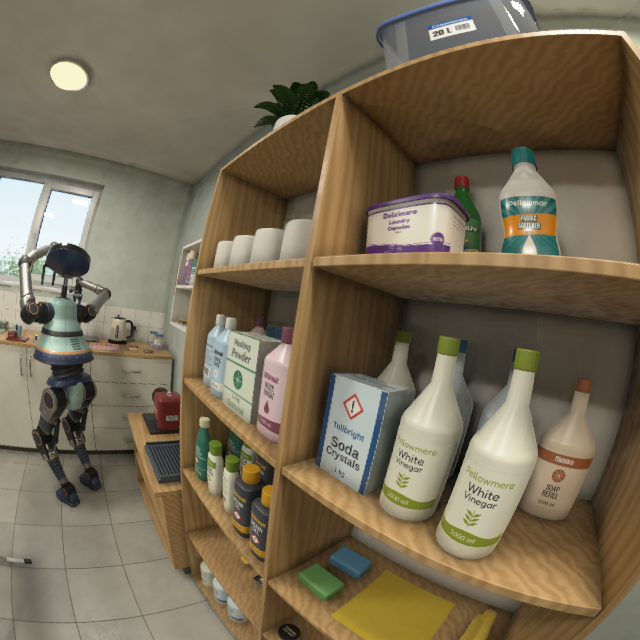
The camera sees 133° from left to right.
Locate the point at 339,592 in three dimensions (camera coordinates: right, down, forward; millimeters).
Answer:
(45, 636, 419)

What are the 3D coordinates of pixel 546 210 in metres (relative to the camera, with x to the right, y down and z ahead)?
(0.357, -0.172, 0.307)

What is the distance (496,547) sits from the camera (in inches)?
8.94

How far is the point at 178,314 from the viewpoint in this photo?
5.052ft

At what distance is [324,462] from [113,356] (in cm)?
191.3

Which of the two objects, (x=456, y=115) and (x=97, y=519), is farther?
(x=97, y=519)

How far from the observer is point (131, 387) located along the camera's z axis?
5.651ft

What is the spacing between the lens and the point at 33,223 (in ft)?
4.486

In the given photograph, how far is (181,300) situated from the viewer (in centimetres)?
154.4

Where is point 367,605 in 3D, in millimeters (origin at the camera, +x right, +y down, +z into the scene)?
(109, 653, 381)

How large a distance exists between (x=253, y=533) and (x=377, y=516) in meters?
0.393

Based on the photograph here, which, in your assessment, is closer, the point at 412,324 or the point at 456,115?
the point at 456,115

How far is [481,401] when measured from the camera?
1.599ft

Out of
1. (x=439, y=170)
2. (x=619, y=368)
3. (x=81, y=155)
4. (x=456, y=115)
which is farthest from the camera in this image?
(x=81, y=155)

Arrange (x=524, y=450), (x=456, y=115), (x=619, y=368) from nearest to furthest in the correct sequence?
(x=524, y=450) → (x=619, y=368) → (x=456, y=115)

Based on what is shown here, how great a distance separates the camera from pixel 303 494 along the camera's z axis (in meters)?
0.484

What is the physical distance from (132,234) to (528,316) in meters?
2.730

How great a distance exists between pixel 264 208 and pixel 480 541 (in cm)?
110.3

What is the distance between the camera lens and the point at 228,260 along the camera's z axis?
0.791 metres

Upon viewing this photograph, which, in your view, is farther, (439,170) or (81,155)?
(81,155)

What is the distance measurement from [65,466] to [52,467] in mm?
487

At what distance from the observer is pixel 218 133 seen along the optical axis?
4.844 feet

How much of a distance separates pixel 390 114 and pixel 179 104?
145.1 cm
